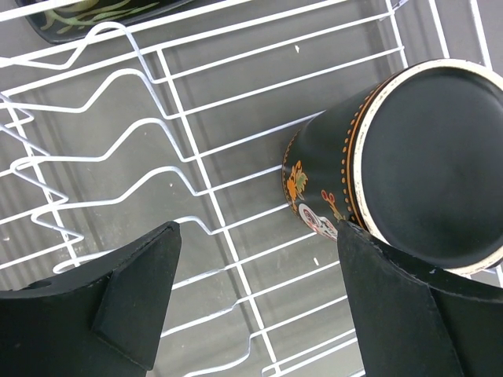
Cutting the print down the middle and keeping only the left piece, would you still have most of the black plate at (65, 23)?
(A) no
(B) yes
(B) yes
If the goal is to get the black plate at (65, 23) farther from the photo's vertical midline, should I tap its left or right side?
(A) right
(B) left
(A) right
